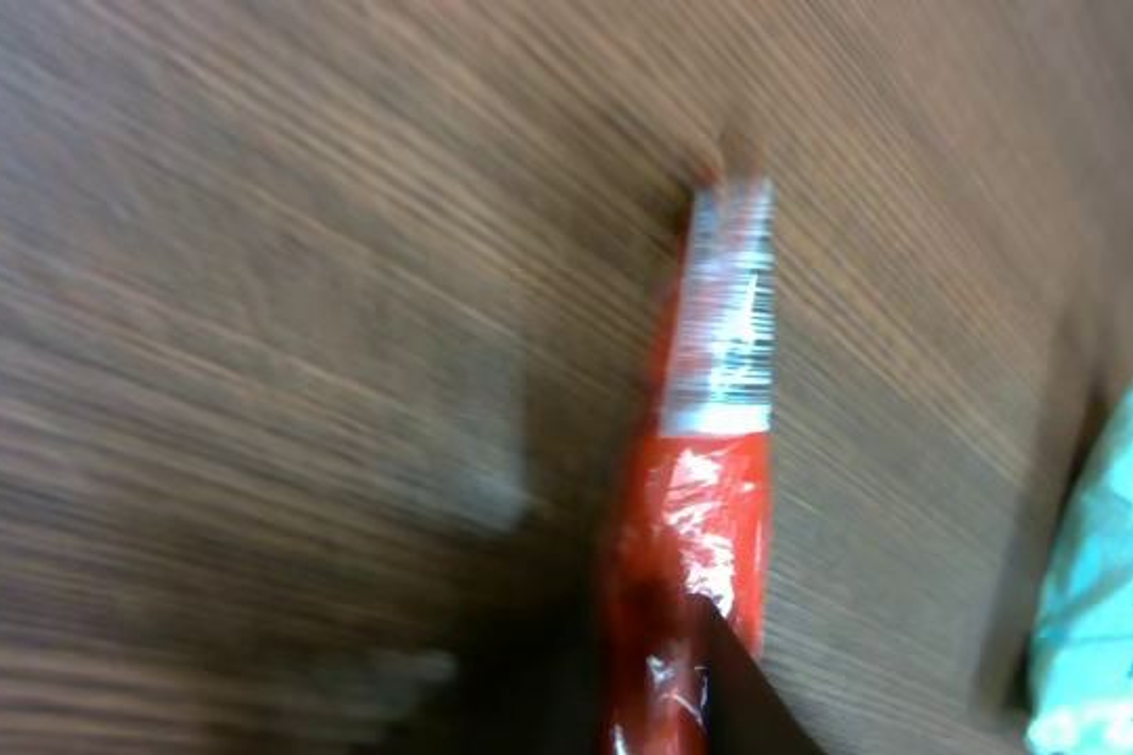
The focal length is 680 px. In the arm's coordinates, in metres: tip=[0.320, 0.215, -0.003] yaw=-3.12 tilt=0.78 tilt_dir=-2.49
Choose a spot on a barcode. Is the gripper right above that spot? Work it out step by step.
Barcode: pixel (720, 363)
Where the gripper would land: (636, 624)
Gap right in the image: about 0.004 m
Gap up in the image: about 0.036 m
Image right, in the arm's axes = (cos(yaw), sin(yaw)) = (cos(-3.12), sin(-3.12)) = (-1.000, -0.022)
Image up, in the arm's axes = (-sin(yaw), cos(yaw)) = (0.022, -1.000)
Move = gap right * image right + gap up * image up = 0.004 * (-1.000, -0.022) + 0.036 * (0.022, -1.000) = (-0.003, -0.036) m
New position = tip + move = (0.320, 0.215) + (-0.003, -0.036) = (0.317, 0.179) m
Distance to move = sqrt((-0.003)^2 + (-0.036)^2) = 0.036 m
Lined up (within 0.02 m)? 0.036 >= 0.02, so no
